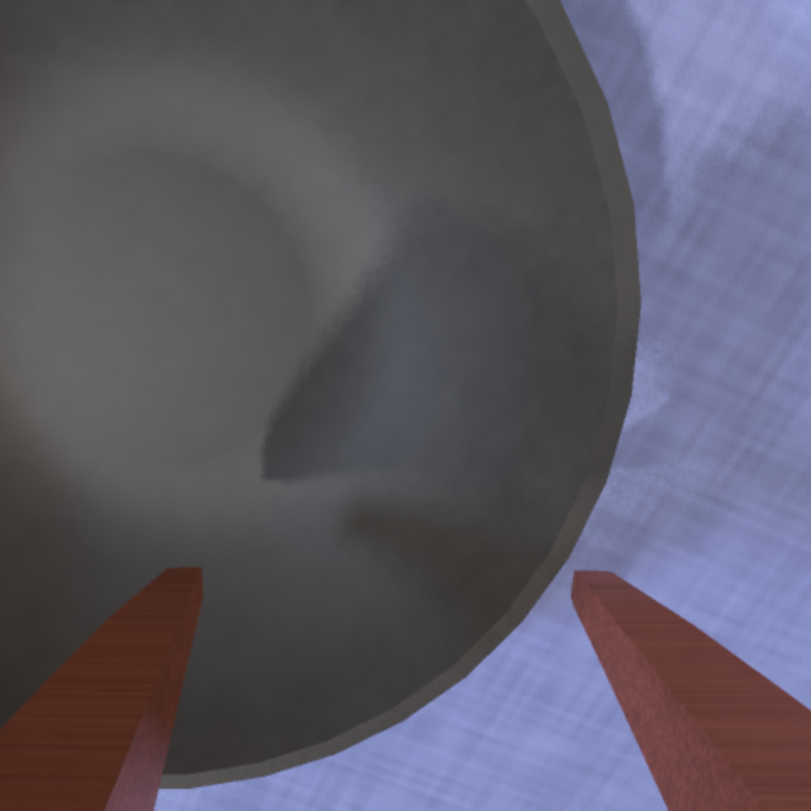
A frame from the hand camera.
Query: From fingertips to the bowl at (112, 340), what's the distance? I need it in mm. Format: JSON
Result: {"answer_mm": 65}
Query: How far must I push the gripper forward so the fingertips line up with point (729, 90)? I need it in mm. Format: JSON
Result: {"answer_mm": 34}
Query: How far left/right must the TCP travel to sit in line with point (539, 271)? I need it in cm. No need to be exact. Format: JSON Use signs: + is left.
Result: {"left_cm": -2}
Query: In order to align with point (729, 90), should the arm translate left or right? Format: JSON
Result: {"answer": "right"}
